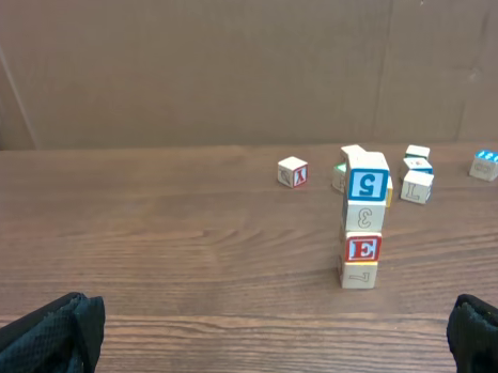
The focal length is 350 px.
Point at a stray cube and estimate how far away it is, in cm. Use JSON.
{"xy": [488, 161], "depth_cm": 47.0}
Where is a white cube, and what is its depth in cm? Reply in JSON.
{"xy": [419, 152], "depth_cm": 49.6}
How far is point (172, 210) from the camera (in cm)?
44.5
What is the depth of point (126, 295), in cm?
32.2
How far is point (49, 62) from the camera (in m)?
0.589
